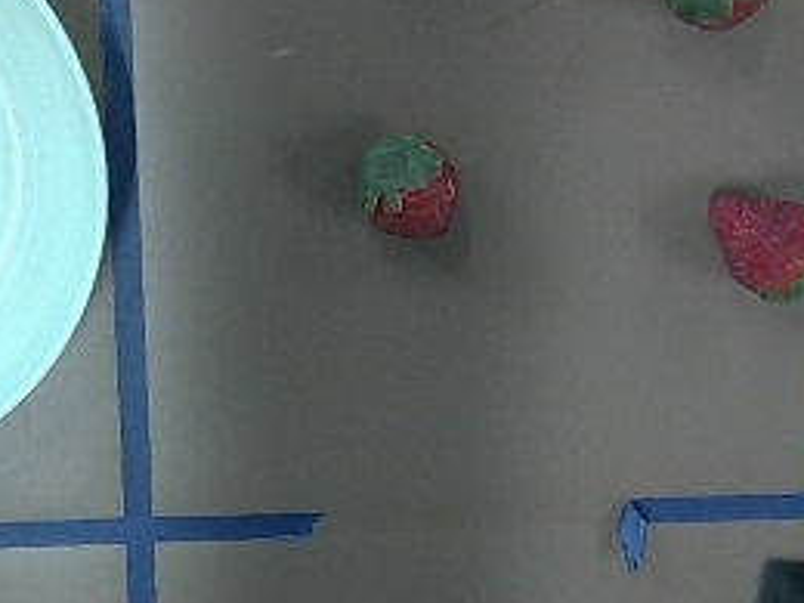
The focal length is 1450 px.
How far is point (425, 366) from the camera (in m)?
0.484
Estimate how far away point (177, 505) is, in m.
0.498
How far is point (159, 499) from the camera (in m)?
0.498
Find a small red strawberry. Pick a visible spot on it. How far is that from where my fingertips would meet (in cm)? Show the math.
Where the fingertips would meet: pixel (317, 602), depth ≈ 15.9 cm
Small red strawberry: pixel (777, 242), depth ≈ 44.7 cm
Forward = object depth - fingertip depth = 44.7 - 15.9 = 28.8 cm
Right of the fingertips ≈ 16.3 cm
Down from the fingertips ≈ -4.1 cm
Distance = √(forward² + right² + down²) = √(28.8² + 16.3² + (-4.1)²) = 33.3 cm
